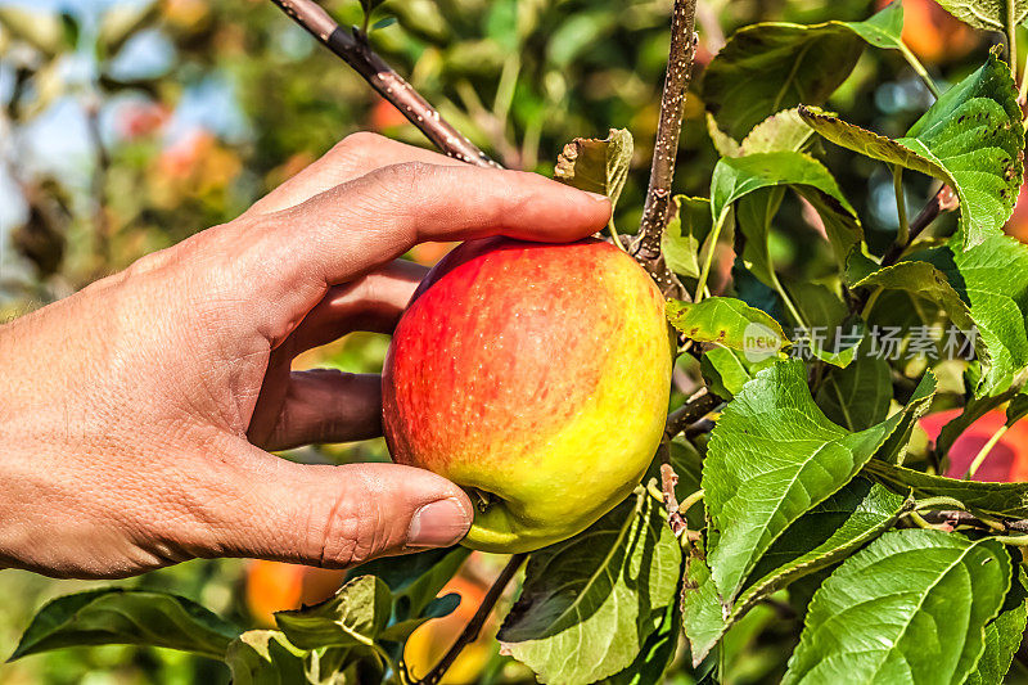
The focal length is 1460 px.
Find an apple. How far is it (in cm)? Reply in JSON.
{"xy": [531, 384], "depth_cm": 38.3}
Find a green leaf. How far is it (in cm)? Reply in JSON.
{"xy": [772, 468], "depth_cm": 35.7}
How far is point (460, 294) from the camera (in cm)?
40.1
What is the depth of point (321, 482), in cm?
40.6
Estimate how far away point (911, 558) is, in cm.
36.2
